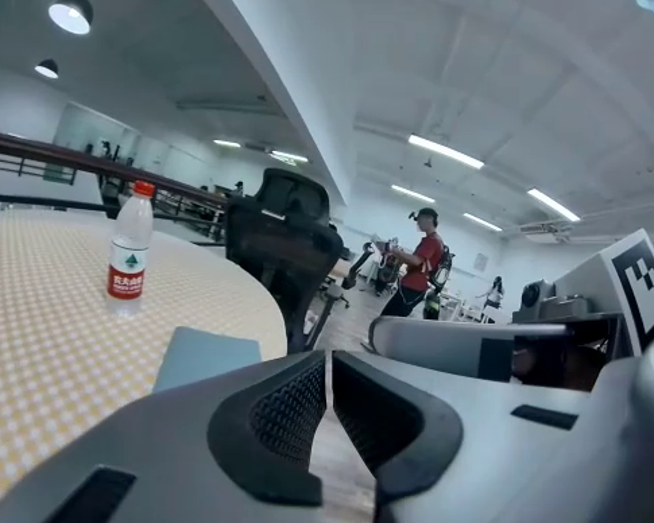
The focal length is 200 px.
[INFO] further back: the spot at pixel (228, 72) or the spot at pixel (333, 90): the spot at pixel (228, 72)
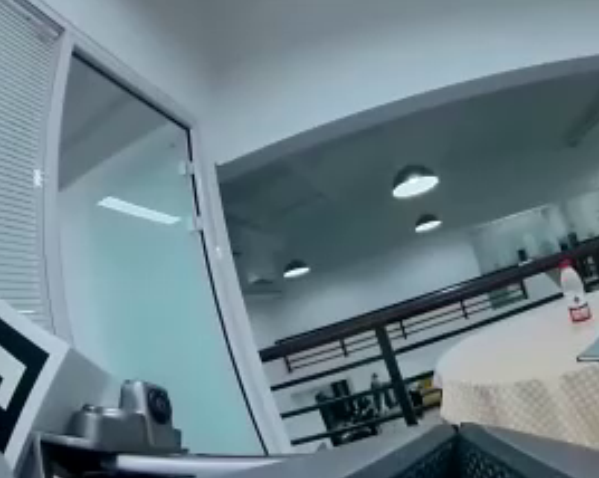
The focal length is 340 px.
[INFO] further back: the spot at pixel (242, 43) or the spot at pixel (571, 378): the spot at pixel (242, 43)
